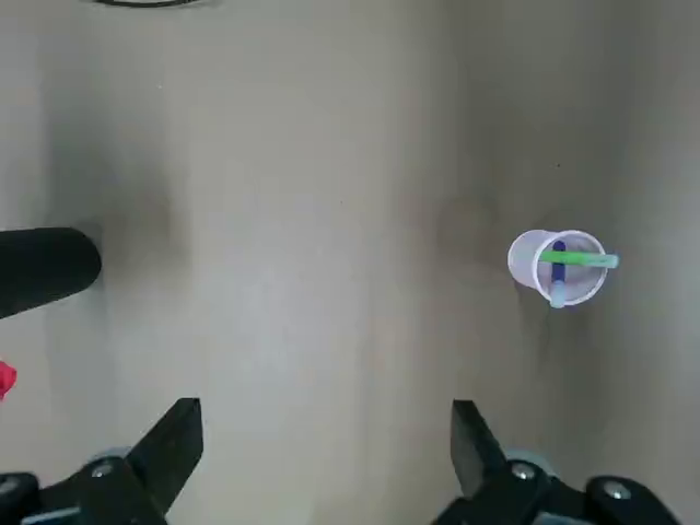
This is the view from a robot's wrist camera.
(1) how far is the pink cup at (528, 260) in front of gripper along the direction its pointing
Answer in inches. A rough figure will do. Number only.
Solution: 15
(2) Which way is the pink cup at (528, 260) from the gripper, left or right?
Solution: right
